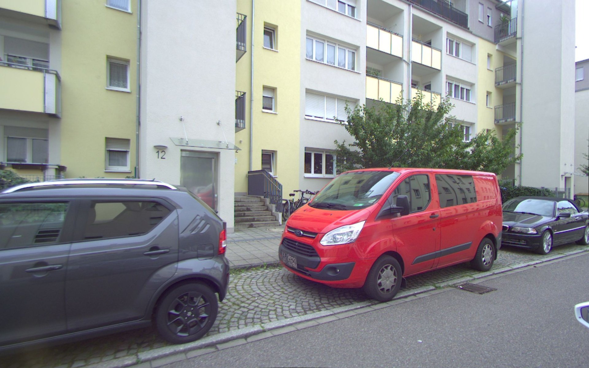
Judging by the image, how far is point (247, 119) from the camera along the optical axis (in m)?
13.1

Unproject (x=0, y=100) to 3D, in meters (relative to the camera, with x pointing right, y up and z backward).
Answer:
(-8.38, 2.34, -8.55)

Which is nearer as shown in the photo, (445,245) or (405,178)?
(405,178)

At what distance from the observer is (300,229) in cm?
460

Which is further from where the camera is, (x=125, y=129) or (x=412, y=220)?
(x=125, y=129)

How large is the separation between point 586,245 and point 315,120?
35.4ft

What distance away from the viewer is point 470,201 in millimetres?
5706

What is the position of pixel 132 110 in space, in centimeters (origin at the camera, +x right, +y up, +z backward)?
(-591, 263, -1089)

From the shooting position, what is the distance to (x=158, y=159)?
25.1ft

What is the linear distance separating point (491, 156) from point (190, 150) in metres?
15.2

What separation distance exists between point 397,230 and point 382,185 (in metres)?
0.69

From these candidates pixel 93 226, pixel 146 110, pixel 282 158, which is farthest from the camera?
pixel 282 158

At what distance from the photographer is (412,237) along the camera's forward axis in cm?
471

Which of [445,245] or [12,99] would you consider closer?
[445,245]

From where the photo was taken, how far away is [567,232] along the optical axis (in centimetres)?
851

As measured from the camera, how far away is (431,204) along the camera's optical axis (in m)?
5.01

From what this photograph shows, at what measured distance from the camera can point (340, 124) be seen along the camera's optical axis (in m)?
15.7

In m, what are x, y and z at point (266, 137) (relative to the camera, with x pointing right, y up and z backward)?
(-1.38, 2.09, -13.60)

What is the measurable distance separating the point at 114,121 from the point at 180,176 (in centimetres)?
445

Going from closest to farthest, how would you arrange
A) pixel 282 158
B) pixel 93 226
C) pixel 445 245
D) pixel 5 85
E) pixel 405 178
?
pixel 93 226 → pixel 405 178 → pixel 445 245 → pixel 5 85 → pixel 282 158

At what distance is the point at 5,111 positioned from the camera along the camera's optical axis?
9186 mm

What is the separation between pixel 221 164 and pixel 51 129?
6038 millimetres

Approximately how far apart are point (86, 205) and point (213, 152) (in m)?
5.49
